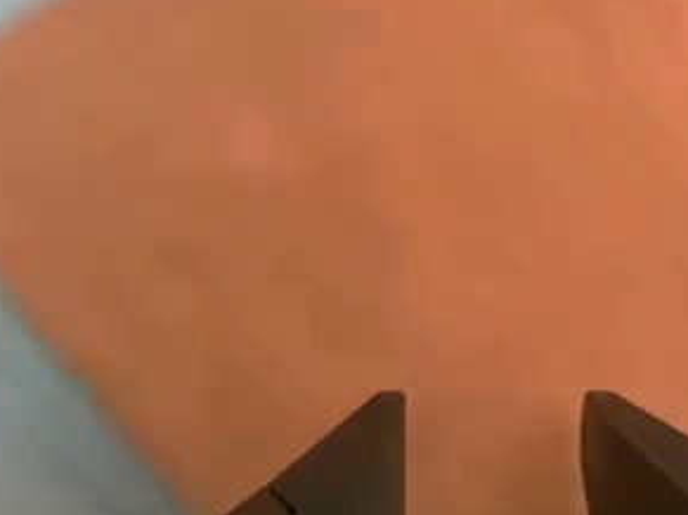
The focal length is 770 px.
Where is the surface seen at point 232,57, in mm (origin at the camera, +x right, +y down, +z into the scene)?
(-17, -31, 123)

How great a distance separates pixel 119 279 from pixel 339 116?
4.2 centimetres

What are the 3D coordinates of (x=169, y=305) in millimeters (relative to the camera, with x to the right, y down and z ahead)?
(-26, 7, 118)

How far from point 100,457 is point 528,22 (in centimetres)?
9.7

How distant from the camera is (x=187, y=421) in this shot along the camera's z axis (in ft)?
0.38

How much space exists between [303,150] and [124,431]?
5.0 centimetres

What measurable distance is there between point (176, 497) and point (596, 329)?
7.2cm

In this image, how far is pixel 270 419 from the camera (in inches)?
4.63

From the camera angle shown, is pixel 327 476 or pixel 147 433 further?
pixel 147 433

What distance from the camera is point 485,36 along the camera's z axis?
128 millimetres

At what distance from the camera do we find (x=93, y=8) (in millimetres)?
123

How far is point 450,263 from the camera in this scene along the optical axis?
12.4 cm

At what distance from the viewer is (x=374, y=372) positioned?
0.12 meters

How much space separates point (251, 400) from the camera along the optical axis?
0.12 meters

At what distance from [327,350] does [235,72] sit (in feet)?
0.15

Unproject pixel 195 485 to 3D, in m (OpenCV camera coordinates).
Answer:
(-0.022, 0.034, 0.116)

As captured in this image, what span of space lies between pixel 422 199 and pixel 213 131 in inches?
1.34

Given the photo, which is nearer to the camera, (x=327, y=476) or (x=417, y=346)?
(x=327, y=476)

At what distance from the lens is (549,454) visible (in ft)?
0.40

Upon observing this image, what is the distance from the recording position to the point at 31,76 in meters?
0.12

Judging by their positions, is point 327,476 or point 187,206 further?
point 187,206
